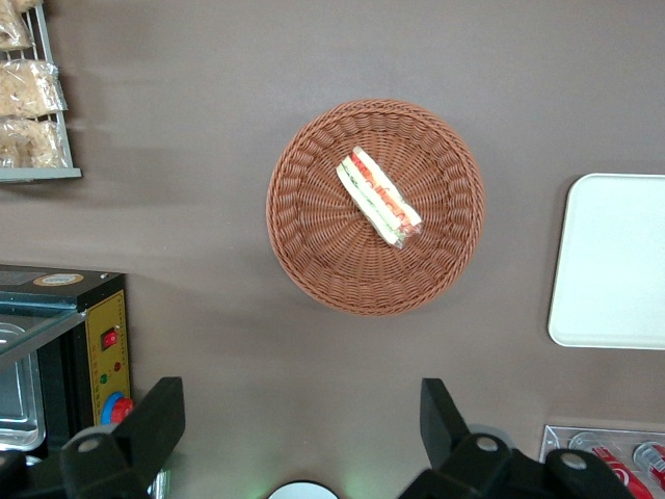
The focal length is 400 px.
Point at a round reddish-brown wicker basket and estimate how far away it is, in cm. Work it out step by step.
Position in the image: (311, 228)
Endpoints: (266, 207), (483, 207)
Size in the image = 483 - 266 = 217 px
Physical size: about 29.1 cm
Distance from the camera = focal length * physical size / size in the image = 400 * 29.1 / 217 = 53.6 cm
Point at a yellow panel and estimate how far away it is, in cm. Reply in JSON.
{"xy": [105, 360], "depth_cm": 58.1}
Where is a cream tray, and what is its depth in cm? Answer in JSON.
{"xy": [613, 260], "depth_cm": 59.9}
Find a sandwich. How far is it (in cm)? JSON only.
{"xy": [380, 194], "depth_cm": 50.2}
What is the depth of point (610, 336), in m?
0.625
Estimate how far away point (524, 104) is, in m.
0.558
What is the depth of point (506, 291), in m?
0.617
